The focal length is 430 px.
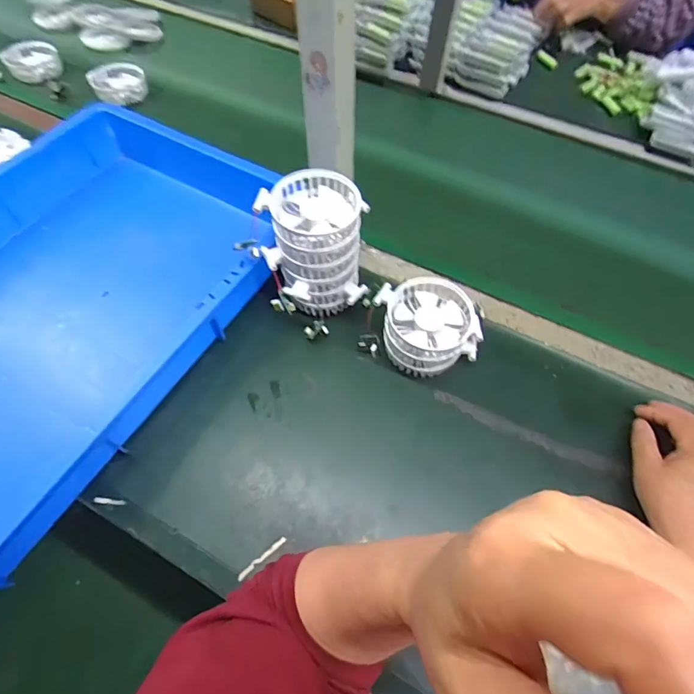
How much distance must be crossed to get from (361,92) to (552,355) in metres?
0.644

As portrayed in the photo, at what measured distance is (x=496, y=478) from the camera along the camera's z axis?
44.6 centimetres

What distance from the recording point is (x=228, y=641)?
0.248 meters

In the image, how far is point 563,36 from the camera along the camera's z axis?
85.6 centimetres

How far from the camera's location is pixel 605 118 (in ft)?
2.308

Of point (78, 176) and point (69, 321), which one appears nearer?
point (69, 321)

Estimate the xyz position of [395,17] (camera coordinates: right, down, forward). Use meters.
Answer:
(0.085, -0.581, 0.753)

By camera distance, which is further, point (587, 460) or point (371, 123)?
point (371, 123)

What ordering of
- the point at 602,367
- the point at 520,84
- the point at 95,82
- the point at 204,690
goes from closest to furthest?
the point at 204,690 < the point at 602,367 < the point at 95,82 < the point at 520,84

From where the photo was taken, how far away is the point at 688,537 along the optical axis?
0.365 meters

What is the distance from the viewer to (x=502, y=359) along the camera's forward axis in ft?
1.612

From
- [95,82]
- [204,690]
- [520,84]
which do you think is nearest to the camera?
[204,690]

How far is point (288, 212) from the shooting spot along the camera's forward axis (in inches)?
17.03

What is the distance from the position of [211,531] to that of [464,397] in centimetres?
30.0

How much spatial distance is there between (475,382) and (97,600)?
101.7cm

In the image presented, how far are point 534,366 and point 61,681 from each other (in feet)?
3.837

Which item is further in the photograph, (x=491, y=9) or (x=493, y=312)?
(x=491, y=9)

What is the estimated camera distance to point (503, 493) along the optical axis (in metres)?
0.439

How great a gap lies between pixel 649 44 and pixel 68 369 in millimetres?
1111

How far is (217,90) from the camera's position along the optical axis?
0.745m

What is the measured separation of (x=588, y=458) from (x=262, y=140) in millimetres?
658

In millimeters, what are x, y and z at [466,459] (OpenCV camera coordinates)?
(128, 120, 453)

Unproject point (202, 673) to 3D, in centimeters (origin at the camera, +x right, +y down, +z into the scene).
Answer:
(-7.8, 17.6, 22.8)
